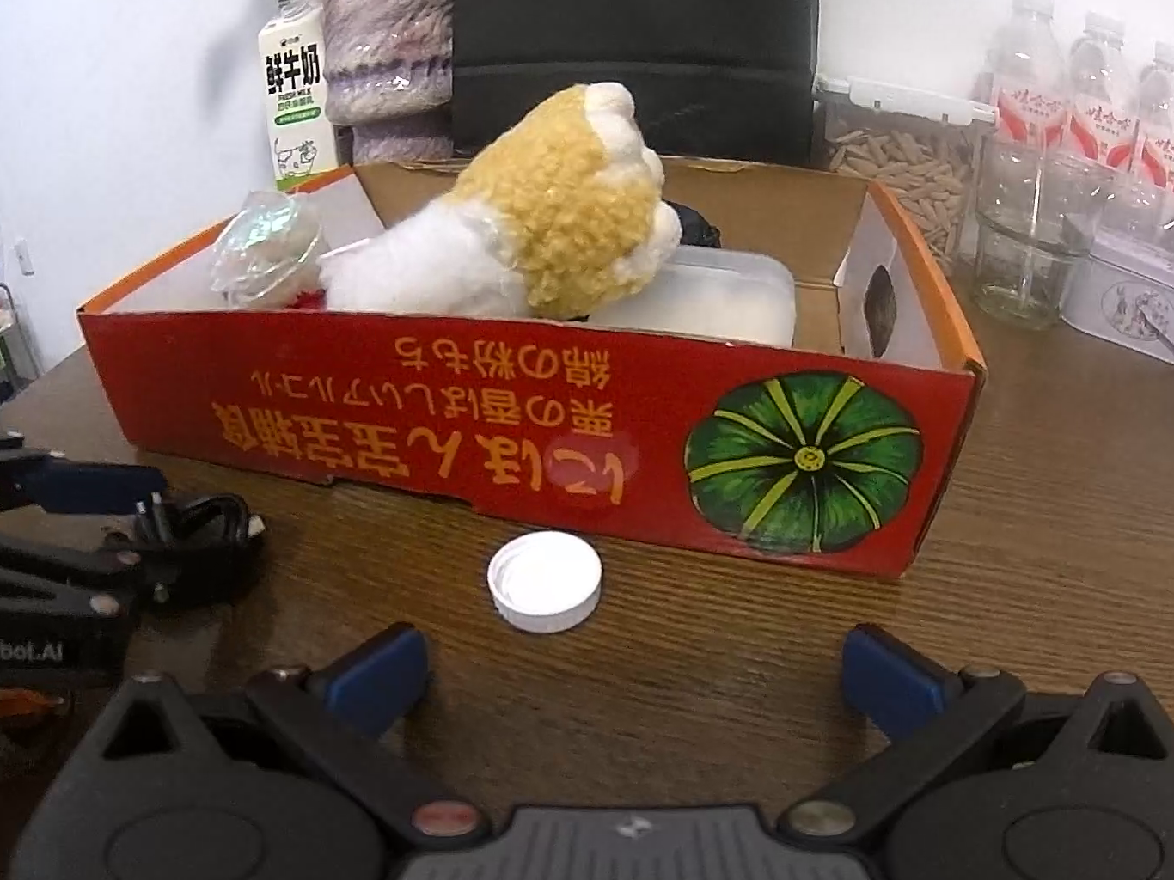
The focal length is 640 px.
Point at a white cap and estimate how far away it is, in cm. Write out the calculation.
Position in the image: (544, 582)
Edge pixels: (486, 582), (602, 582)
Size in the image = 602 - 486 = 116 px
Real size ≈ 3.1 cm
Distance = focal length × real size / size in the image = 640 × 3.1 / 116 = 17.1 cm
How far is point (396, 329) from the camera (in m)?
0.156
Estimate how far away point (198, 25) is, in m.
0.500
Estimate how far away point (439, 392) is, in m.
0.167
